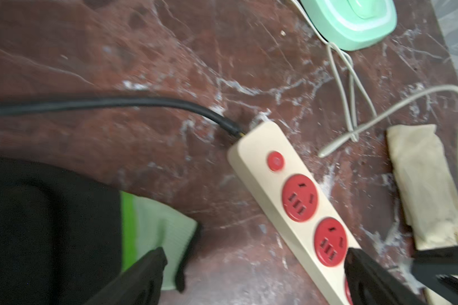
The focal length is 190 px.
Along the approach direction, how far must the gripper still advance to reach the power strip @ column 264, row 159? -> About 72 millimeters
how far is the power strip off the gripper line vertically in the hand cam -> Up by 14 millimeters
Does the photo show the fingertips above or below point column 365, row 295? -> Above
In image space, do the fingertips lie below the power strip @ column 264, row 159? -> Yes
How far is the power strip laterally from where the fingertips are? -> Right by 8 millimeters
